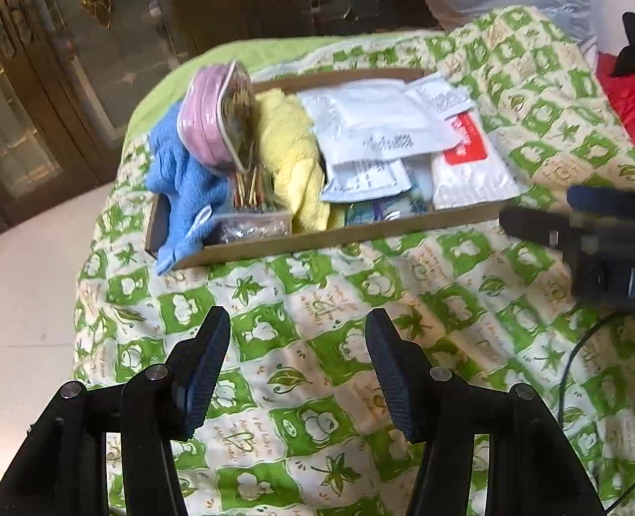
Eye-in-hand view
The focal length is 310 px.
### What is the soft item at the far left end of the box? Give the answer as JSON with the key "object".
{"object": "blue cloth"}

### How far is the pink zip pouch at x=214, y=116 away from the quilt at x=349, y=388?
193 millimetres.

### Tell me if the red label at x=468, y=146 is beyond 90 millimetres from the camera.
Yes.

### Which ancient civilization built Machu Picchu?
The Inca

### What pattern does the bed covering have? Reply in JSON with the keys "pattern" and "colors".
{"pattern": "checks with plant motifs", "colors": ["green", "white"]}

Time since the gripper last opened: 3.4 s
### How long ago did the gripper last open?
3.4 seconds ago

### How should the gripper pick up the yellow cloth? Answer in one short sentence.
Pinch a loose fold of the cloth and lift it slowly so it doesn't drag other items along.

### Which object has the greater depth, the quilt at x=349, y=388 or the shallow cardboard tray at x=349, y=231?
The shallow cardboard tray.

